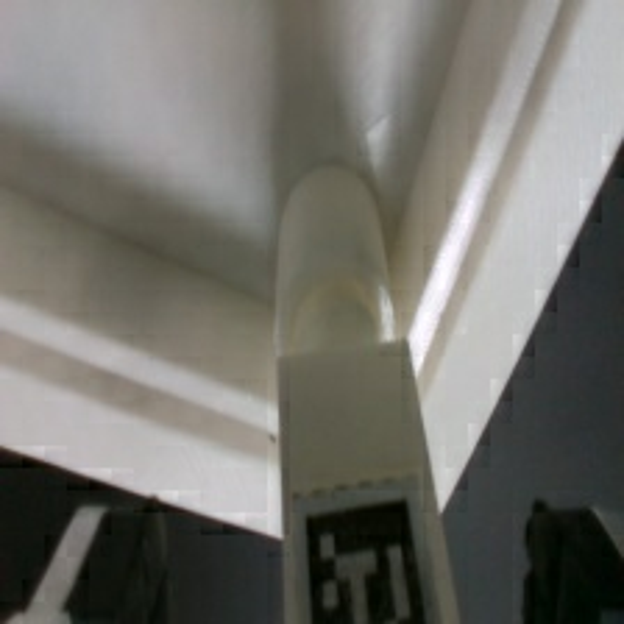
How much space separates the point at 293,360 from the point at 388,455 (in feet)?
0.088

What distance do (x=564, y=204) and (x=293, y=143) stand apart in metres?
0.070

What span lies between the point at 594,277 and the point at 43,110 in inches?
6.82

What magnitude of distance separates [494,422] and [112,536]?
143 millimetres

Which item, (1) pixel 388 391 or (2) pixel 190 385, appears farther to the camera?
(2) pixel 190 385

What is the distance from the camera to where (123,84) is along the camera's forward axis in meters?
0.119

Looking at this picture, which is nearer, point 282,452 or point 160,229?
point 282,452

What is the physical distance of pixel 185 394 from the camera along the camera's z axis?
0.407 feet

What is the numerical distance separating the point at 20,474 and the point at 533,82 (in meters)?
0.194

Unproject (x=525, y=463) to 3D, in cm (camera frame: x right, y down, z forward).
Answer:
(8.6, 3.7, 18.3)

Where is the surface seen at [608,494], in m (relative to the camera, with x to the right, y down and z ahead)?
(0.126, 0.046, 0.191)

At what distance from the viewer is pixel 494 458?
7.15 inches

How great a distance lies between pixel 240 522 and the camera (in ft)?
0.478

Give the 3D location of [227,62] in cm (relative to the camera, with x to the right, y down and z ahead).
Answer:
(-2.4, -3.7, 11.8)

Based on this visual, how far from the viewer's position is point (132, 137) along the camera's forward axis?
12.4 centimetres

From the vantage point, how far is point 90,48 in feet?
0.380

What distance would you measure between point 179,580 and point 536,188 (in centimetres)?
17.8

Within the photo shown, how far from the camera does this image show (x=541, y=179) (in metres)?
0.104

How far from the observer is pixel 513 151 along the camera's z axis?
10.2 centimetres

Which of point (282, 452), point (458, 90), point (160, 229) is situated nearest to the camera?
point (282, 452)

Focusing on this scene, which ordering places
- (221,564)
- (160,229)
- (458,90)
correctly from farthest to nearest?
(221,564) > (160,229) > (458,90)

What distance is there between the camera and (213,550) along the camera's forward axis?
19.9 cm

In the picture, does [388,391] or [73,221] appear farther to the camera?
[73,221]
